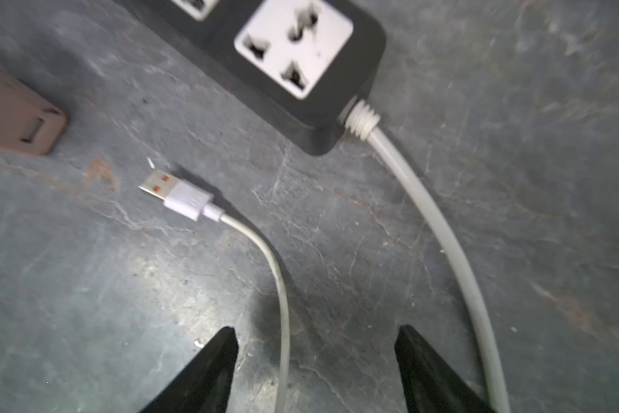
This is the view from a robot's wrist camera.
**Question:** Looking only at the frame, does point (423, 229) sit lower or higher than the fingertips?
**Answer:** higher

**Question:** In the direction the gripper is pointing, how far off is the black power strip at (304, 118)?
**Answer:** 2.7 cm

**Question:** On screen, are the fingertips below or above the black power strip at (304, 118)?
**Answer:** below

